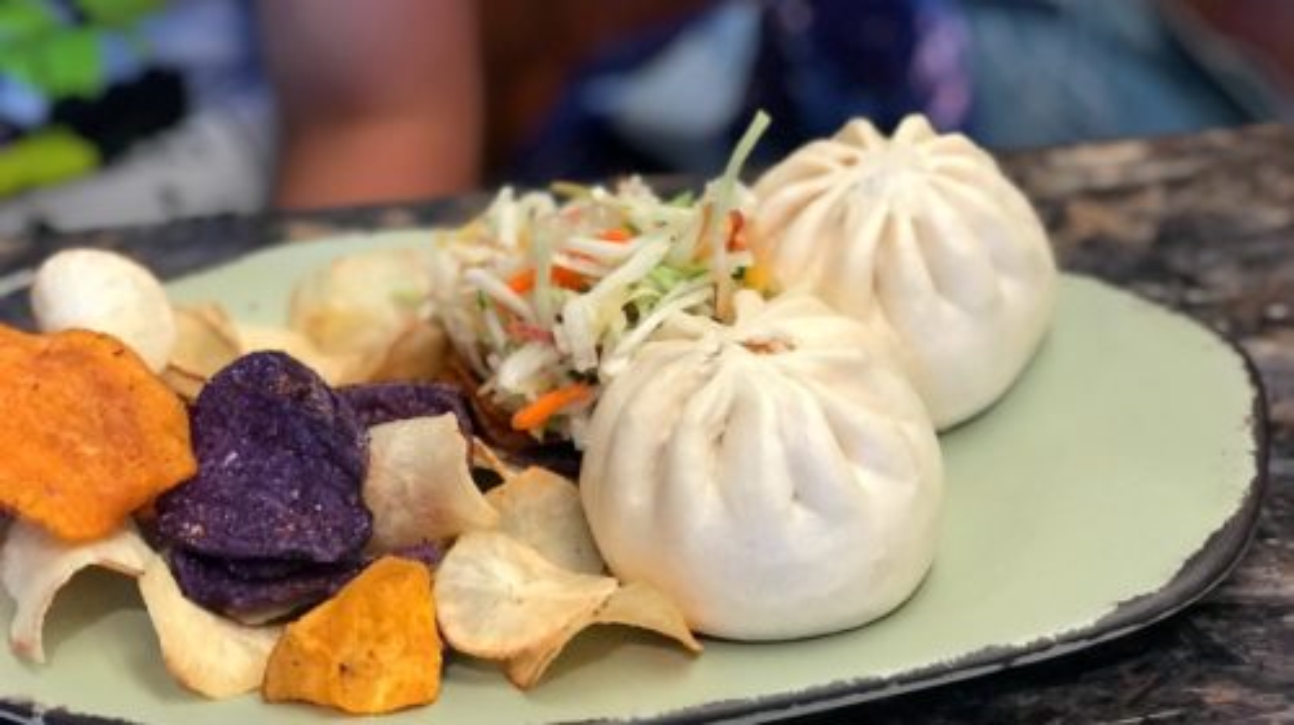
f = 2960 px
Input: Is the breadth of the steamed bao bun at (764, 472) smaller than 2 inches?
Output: No
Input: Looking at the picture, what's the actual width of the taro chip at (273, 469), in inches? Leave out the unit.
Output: 1.7
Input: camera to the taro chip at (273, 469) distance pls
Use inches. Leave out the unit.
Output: 25.2
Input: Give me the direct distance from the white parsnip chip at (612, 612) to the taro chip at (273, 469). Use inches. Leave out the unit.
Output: 3.2
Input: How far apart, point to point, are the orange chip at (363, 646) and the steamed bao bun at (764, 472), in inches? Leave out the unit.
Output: 3.6
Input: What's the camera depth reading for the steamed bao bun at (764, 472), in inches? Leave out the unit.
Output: 24.6
